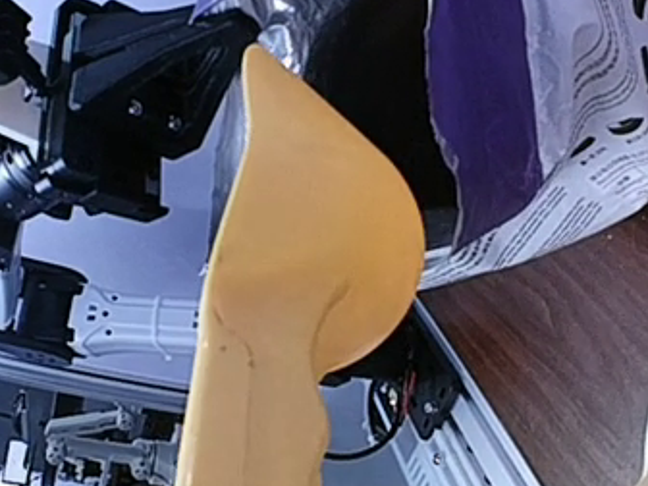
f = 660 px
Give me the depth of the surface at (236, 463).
about 0.091 m
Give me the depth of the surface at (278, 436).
about 0.096 m
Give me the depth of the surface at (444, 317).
about 0.604 m
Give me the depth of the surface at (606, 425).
about 0.384 m
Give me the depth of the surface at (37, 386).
about 0.784 m
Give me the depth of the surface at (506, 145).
about 0.178 m
